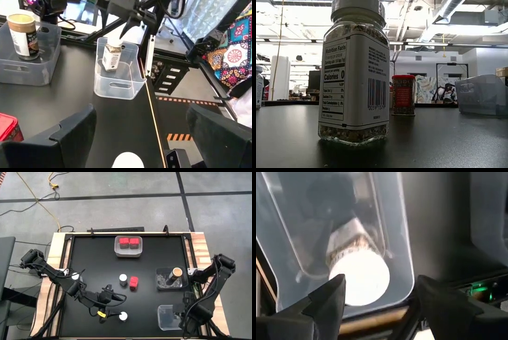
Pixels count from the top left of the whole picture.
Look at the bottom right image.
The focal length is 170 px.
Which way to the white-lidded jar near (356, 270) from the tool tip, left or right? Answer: Left.
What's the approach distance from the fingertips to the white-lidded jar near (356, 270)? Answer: 0.035 m forward.
